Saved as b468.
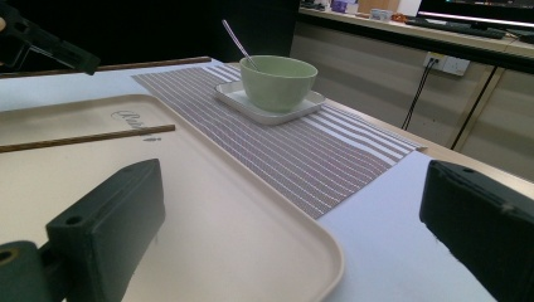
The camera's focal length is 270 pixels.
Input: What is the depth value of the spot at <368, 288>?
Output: 7.6 in.
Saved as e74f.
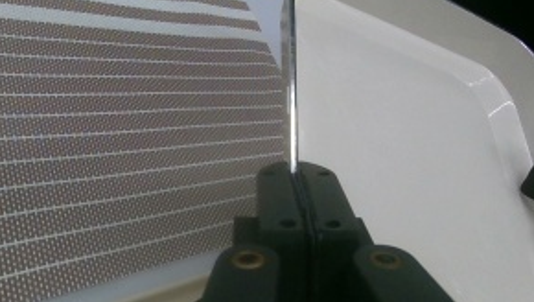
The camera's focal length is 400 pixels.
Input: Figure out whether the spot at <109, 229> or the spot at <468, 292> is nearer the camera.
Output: The spot at <468, 292>.
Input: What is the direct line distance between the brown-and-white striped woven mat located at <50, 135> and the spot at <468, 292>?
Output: 7.7 in.
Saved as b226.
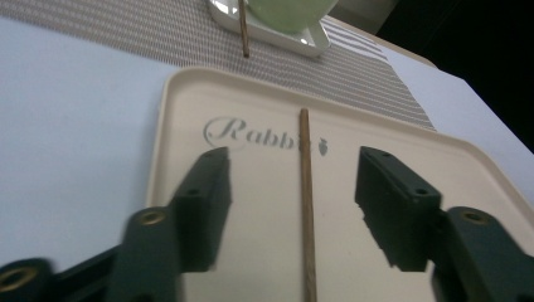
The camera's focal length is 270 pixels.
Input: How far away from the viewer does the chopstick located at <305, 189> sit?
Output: 7.2 in.
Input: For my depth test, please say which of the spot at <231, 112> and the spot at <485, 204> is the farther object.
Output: The spot at <485, 204>.
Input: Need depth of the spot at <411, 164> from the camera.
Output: 10.4 in.
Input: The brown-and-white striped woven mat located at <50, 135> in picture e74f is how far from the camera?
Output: 7.5 in.
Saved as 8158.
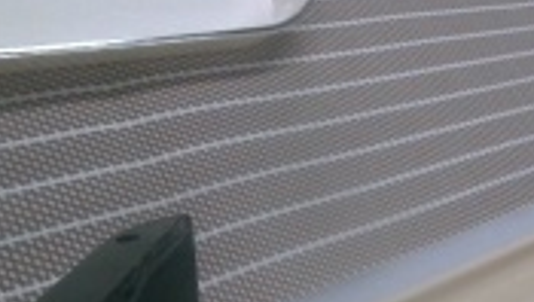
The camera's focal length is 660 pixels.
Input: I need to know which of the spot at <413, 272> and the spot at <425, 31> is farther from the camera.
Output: The spot at <425, 31>.
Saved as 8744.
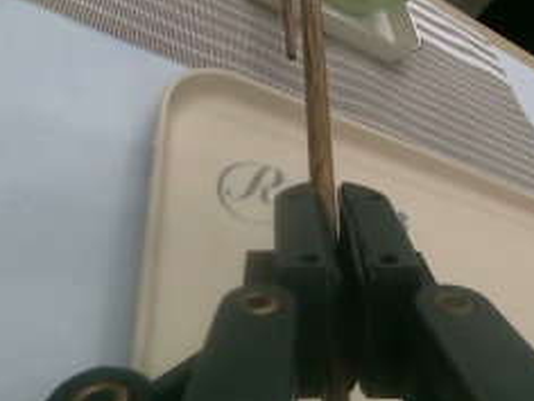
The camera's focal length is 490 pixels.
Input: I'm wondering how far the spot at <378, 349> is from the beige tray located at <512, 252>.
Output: 9.2 in.
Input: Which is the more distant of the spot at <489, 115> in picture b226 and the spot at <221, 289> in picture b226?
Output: The spot at <489, 115> in picture b226.
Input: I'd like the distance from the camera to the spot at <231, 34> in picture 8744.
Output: 10.1 in.
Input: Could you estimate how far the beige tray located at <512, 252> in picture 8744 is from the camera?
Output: 10.9 in.
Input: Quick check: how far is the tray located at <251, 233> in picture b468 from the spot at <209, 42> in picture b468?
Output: 41.6 in.
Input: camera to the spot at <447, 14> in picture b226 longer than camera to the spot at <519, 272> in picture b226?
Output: Yes.
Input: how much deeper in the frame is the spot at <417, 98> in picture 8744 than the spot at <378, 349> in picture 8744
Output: 10.1 in.
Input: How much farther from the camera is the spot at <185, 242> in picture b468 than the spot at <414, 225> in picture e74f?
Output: 1.8 in.
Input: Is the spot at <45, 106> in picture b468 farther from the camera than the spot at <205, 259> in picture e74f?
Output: Yes.
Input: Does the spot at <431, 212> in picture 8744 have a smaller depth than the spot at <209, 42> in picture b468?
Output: Yes.
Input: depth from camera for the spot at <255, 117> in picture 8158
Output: 8.2 in.
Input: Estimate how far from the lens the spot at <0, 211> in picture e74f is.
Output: 6.4 in.
